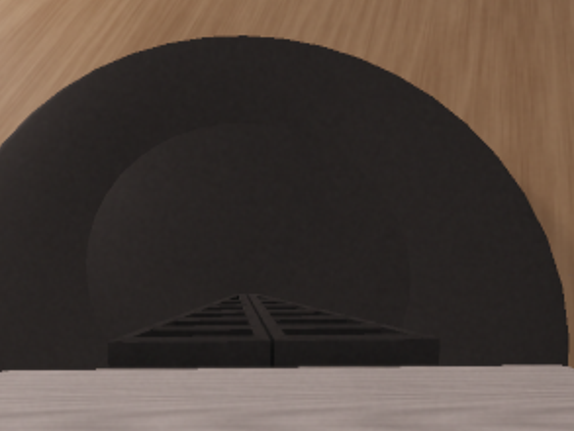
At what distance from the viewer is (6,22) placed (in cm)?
24.9

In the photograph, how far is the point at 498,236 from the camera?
0.207 meters

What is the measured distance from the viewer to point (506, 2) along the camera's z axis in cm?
32.6

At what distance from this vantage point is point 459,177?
0.222 m

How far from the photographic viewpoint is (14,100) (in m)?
0.218

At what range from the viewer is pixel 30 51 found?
0.784 ft

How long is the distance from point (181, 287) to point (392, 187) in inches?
4.62

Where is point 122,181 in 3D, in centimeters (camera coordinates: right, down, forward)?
(-8.4, -1.7, 20.0)

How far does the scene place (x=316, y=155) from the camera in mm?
227

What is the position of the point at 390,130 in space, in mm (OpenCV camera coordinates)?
(52, -45, 234)

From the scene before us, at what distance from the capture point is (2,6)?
10.05 inches
